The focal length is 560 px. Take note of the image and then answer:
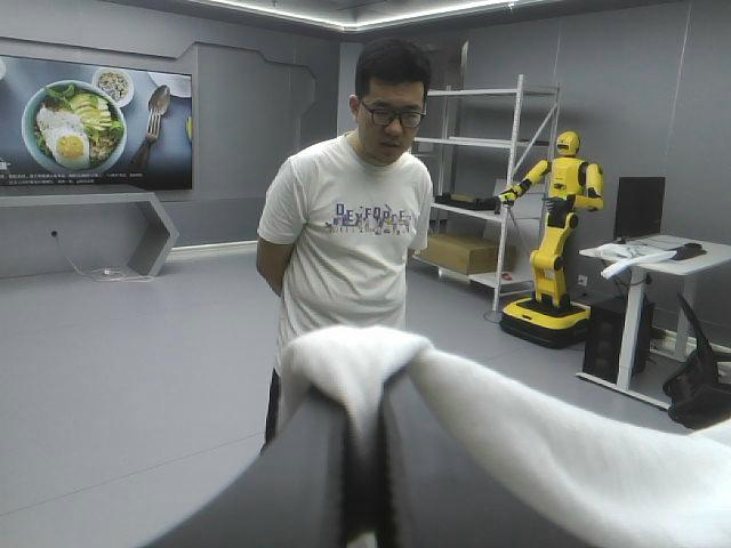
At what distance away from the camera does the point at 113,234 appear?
509.6 cm

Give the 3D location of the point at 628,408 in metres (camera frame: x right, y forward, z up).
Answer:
(1.541, 3.283, -0.936)

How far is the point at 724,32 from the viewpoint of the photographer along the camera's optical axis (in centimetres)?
369.5

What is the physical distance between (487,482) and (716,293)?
4413mm

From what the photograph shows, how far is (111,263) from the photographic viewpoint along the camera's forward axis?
16.830 feet

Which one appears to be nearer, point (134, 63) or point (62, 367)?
point (62, 367)

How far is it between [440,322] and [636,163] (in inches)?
74.34

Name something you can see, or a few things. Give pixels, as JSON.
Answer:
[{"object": "T-shirt", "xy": [548, 446]}]

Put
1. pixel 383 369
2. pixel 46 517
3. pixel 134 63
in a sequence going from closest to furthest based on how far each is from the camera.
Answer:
pixel 383 369 < pixel 46 517 < pixel 134 63

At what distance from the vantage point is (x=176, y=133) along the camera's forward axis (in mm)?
5371

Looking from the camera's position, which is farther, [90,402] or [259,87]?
[259,87]

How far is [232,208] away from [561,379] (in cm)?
366.9

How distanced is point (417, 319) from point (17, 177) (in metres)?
3.461

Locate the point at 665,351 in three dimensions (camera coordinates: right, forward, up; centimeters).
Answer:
(207.1, 388.5, -71.8)

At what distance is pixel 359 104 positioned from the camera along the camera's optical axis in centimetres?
128.2

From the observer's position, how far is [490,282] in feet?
17.167

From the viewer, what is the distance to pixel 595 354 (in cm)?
366.9

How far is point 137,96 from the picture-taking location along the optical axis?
5108 mm
